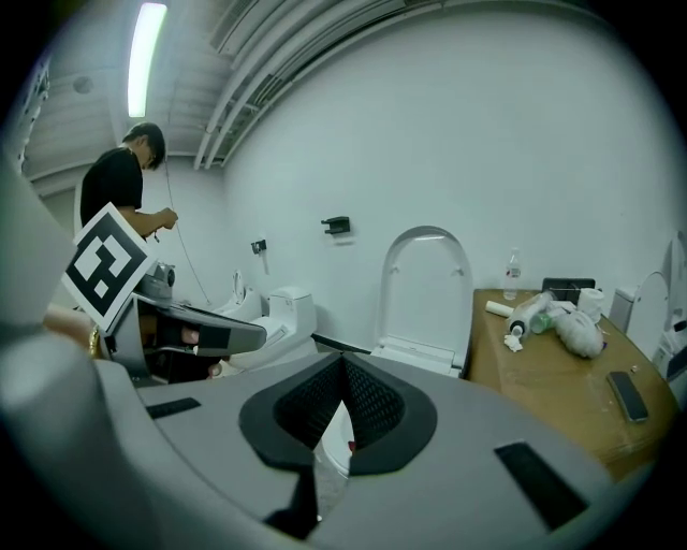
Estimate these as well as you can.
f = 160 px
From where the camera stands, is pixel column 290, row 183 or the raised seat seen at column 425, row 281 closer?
Out of pixel column 290, row 183 and the raised seat seen at column 425, row 281, closest to the camera is the raised seat seen at column 425, row 281.
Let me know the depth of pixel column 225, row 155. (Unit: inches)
The camera is separated from pixel column 225, row 155 by 75.3 inches.
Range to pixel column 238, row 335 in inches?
The distance between the camera and pixel column 238, row 335 comes out to 5.0 inches.
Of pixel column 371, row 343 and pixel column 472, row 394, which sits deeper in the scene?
Between pixel column 371, row 343 and pixel column 472, row 394, the more distant from the lens is pixel column 371, row 343.
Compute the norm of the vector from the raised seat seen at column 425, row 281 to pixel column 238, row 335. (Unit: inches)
The estimated distance from pixel column 238, row 335 to the raised seat seen at column 425, row 281 is 25.0 inches.
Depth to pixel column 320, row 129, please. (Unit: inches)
The depth at pixel column 320, row 129 is 38.1 inches.
